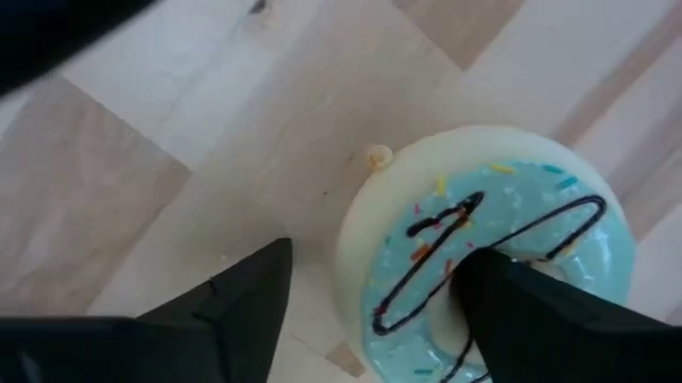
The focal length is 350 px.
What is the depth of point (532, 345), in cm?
6.8
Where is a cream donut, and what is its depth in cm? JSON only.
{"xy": [501, 213], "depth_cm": 8.3}
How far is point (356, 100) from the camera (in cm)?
10.0
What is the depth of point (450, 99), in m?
0.10
